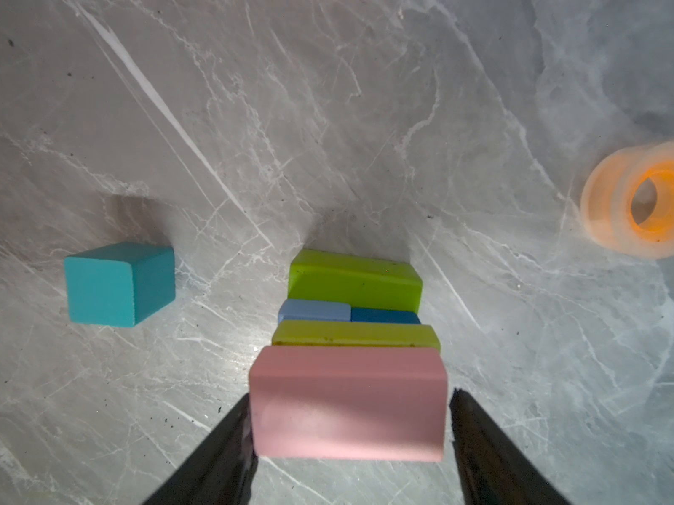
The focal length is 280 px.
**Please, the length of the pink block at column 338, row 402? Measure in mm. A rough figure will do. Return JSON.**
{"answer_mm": 60}

